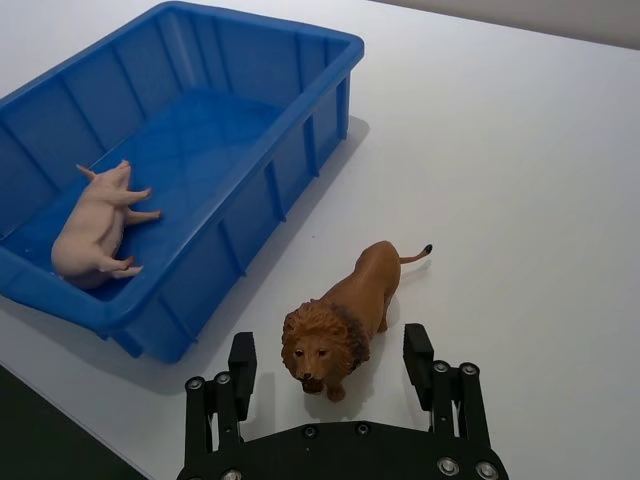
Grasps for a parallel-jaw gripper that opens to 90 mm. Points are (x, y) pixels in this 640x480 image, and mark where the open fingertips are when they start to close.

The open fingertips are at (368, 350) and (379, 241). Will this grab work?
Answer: No

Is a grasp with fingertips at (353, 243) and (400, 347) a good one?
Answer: No

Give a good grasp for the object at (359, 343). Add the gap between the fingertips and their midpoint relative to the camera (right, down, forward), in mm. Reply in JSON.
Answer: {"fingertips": [[286, 278], [421, 346]], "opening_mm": 67, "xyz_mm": [14, 31, 174]}

